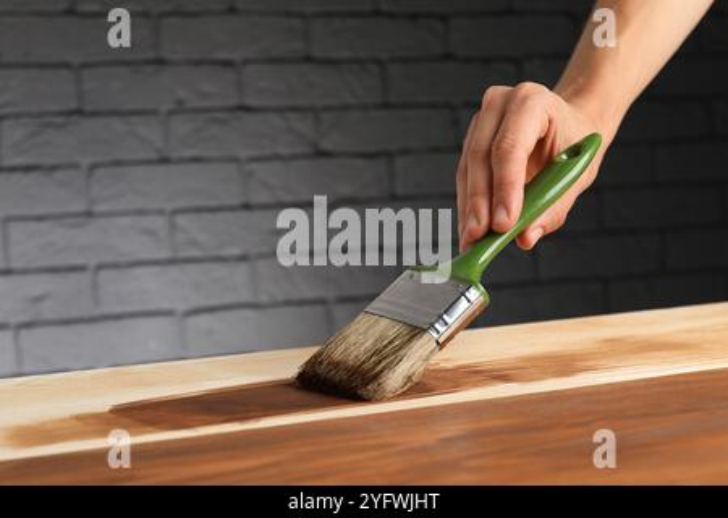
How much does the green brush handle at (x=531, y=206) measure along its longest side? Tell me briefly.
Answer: Roughly 116 mm.
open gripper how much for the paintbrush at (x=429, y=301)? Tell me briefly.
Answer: Close to 45 mm.
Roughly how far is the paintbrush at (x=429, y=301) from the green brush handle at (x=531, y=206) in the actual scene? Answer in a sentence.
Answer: I'd say 92 mm.
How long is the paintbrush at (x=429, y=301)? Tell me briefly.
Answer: Somewhere around 203 mm.
